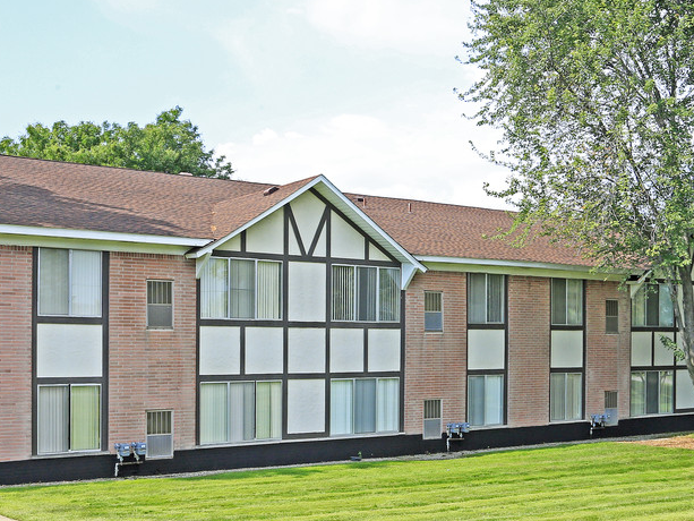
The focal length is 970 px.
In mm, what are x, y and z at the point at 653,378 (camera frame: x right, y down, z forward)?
(10191, 3922, 31343)

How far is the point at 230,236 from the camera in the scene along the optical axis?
2242 cm

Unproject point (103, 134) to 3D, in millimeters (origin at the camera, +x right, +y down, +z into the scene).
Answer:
(-11812, -6123, 49202)

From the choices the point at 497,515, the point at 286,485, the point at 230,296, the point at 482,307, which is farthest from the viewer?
the point at 482,307

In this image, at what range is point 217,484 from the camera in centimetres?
1974

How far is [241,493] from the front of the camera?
18316 mm

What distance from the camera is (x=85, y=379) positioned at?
69.7ft

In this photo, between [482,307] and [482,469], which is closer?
[482,469]

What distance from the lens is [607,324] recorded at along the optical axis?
30.2m

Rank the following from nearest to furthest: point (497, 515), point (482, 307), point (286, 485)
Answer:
point (497, 515), point (286, 485), point (482, 307)

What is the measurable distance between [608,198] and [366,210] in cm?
744

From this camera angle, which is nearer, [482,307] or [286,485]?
[286,485]

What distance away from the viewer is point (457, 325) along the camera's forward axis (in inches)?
1058

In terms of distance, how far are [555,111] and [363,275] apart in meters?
6.57

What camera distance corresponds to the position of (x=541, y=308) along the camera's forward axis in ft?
94.0

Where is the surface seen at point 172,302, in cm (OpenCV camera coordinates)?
(-392, 98, 2240)

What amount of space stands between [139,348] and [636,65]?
14.4 meters

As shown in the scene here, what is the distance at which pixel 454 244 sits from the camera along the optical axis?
27.8m

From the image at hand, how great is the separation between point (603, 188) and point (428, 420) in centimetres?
782

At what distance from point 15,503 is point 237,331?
23.1 ft

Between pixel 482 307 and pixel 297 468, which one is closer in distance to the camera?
pixel 297 468

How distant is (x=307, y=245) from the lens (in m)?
24.3

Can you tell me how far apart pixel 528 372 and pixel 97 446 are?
12.7 metres
